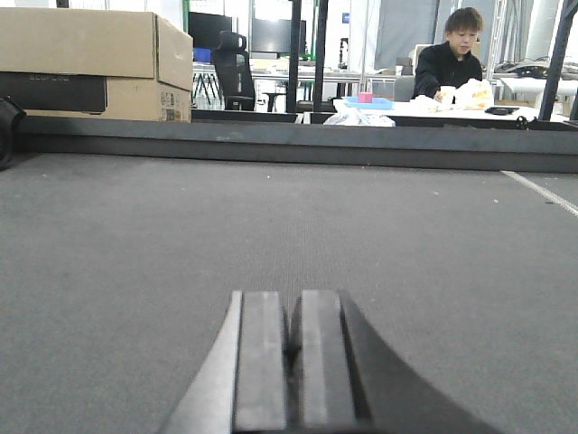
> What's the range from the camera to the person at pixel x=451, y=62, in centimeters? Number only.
233.4
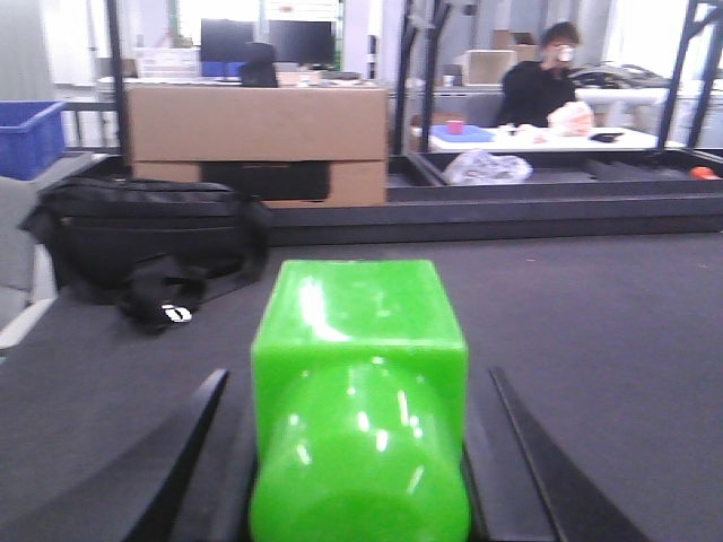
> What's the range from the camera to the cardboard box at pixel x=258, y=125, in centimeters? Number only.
97.1
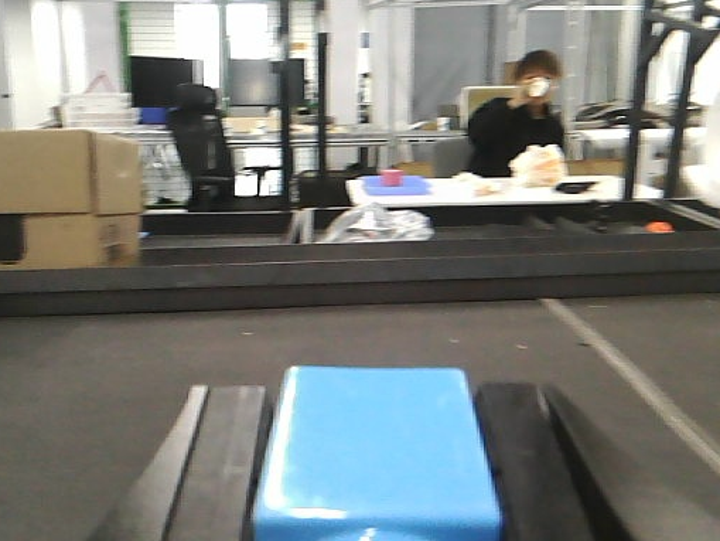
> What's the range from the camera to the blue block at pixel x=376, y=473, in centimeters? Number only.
8.5
